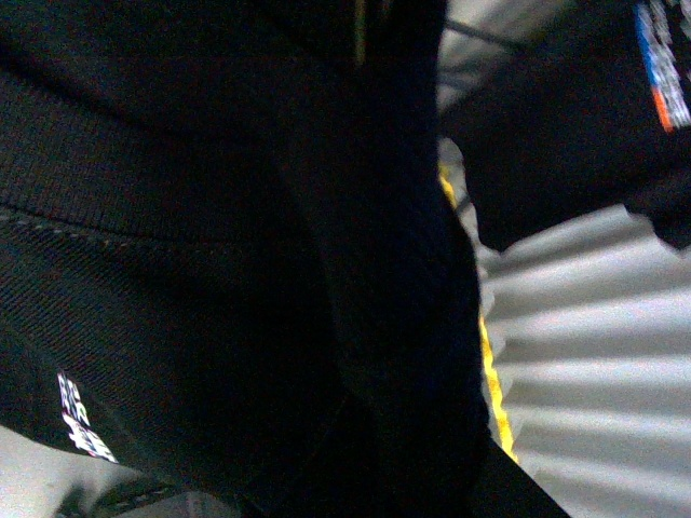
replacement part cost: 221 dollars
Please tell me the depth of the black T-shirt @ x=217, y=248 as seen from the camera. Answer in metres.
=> 0.087
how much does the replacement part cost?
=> the replacement part costs 221 dollars.
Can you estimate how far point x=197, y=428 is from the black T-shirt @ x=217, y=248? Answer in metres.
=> 0.043
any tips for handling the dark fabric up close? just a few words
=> grip a fold gently, don't yank
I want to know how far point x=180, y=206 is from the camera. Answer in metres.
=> 0.085
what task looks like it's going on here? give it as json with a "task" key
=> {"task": "handling dark fabric, possibly clothing"}
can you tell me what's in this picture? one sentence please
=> a close-up of dark, stitched fabric with some white print near its lower edge, next to a pale ridged surface, a yellow strip and another dark item with a blue, white and orange patch.
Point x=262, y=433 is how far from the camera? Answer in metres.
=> 0.098
